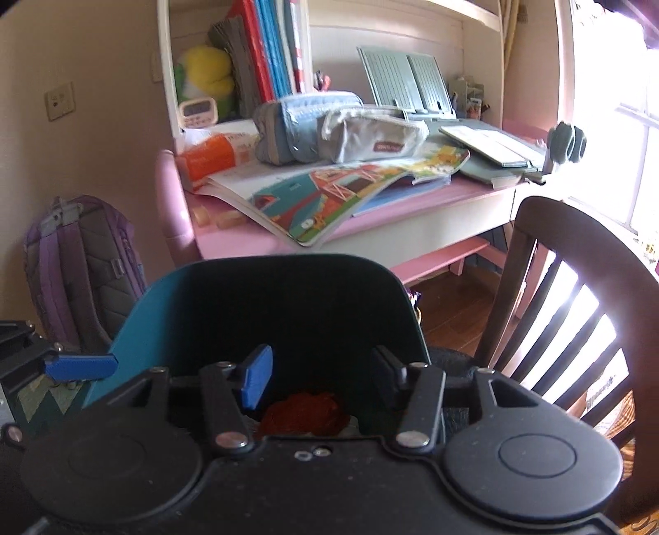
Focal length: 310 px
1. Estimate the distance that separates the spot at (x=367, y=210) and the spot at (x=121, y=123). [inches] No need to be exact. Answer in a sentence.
From the spot at (x=367, y=210) to the spot at (x=121, y=123) it is 26 in.
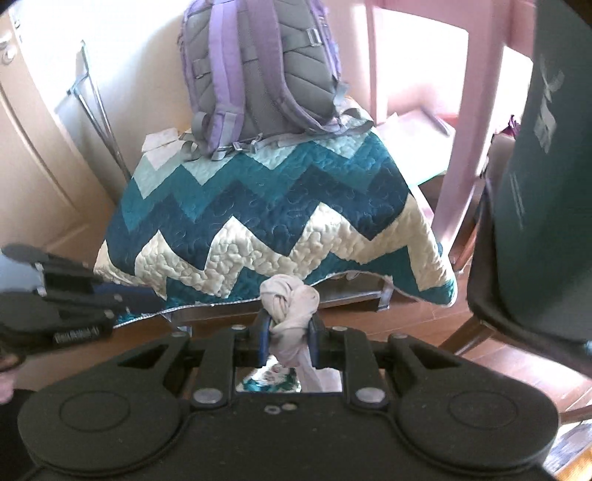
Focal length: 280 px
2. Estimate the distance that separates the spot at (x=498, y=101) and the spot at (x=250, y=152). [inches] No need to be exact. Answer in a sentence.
From the spot at (x=498, y=101) to the spot at (x=250, y=152) it is 19 in.
